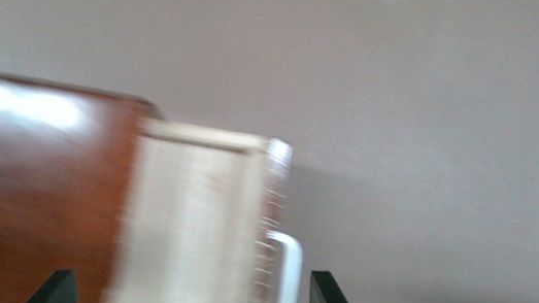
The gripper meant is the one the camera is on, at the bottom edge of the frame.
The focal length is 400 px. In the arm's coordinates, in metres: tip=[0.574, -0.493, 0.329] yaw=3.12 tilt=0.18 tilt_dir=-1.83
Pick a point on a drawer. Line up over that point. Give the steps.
Drawer: at (195, 240)
Spot straight below the gripper: (197, 227)
Error right in the picture: about -0.003 m
Error up in the picture: about -0.012 m
Picture right, in the arm's axes = (cos(yaw), sin(yaw)) = (cos(3.12), sin(3.12)) = (-1.000, 0.022)
Picture up, in the arm's axes = (-sin(yaw), cos(yaw)) = (-0.022, -1.000)
Move = error right * picture right + error up * picture up = -0.003 * (-1.000, 0.022) + (-0.012) * (-0.022, -1.000) = (0.003, 0.012) m
Goal = tip + move = (0.574, -0.493) + (0.003, 0.012) = (0.577, -0.481) m
Length of the move = sqrt(0.003^2 + 0.012^2) = 0.012 m
Lined up to begin with (within 0.02 m)? 0.012 < 0.02, so yes
